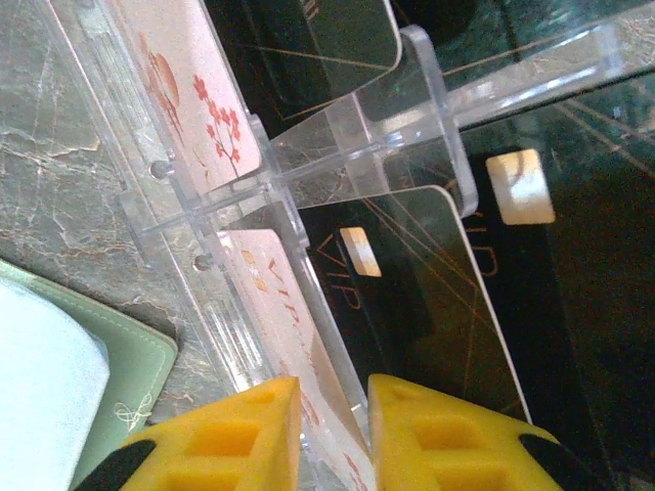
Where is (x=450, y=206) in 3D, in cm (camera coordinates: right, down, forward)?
(1.8, -0.6, 6.2)

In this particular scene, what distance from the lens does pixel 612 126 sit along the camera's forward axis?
49 millimetres

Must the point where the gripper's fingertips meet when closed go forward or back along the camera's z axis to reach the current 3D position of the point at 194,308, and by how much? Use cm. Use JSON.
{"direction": "forward", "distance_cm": 6.1}

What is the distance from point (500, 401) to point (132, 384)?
14.2 centimetres

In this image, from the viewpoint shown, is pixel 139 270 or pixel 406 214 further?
pixel 139 270

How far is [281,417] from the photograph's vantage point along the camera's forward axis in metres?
0.071

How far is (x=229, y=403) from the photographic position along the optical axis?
77mm

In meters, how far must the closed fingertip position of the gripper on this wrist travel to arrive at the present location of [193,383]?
0.090

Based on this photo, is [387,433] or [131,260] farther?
[131,260]

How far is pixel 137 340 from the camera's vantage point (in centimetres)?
15.2

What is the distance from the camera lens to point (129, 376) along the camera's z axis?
15.6 centimetres

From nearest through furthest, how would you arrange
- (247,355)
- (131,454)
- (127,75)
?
(131,454)
(127,75)
(247,355)

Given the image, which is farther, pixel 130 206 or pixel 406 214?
pixel 130 206

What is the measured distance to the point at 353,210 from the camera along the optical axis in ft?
0.259

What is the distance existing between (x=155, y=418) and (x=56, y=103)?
0.409 ft

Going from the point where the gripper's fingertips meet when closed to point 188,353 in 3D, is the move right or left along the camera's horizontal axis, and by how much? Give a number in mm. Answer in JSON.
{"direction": "left", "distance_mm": 57}

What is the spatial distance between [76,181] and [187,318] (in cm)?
6.4

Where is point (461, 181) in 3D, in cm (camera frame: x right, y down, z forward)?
(1.9, -0.9, 6.0)

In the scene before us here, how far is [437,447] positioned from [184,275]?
4.40 inches

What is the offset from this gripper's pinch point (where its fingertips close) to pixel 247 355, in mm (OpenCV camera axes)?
(-34, 10, 65)

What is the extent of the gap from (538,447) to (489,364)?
0.014 m

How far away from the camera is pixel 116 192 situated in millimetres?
144

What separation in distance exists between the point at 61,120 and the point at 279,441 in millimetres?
135

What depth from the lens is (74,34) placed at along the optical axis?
0.436 ft

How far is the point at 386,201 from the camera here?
0.235ft

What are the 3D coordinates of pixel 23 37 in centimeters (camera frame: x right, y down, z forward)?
(-10.3, -6.8, 13.2)

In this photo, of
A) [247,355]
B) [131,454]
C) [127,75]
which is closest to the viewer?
[131,454]
